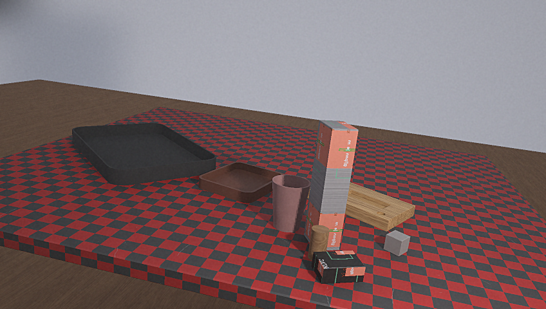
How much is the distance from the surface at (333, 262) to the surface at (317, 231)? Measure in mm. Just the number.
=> 58
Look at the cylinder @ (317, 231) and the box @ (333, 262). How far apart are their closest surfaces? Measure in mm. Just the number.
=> 12
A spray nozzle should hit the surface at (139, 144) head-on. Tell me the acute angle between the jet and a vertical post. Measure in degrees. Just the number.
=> 0
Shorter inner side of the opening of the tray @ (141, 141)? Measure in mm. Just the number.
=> 244
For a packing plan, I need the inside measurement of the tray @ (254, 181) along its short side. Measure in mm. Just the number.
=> 126
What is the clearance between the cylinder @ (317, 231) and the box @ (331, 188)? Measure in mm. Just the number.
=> 5
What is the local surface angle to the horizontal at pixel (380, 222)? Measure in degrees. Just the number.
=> 90
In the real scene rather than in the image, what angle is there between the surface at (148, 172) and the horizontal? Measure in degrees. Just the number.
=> 90
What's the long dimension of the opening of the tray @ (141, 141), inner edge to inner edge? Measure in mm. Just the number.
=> 361
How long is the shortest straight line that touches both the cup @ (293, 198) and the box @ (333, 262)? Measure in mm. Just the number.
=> 108
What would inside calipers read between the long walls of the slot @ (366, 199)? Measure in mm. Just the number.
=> 36
